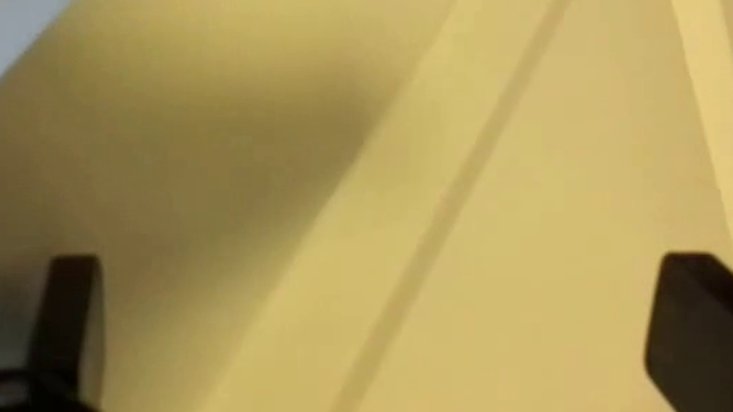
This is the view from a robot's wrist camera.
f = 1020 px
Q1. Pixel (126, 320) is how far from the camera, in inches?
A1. ~6.5in.

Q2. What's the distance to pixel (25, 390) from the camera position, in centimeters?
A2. ~11.1cm.

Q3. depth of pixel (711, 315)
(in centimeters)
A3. ~15.4cm.

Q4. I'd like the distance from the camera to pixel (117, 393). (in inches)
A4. ~6.5in.

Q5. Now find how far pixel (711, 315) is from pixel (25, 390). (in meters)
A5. ~0.096m.

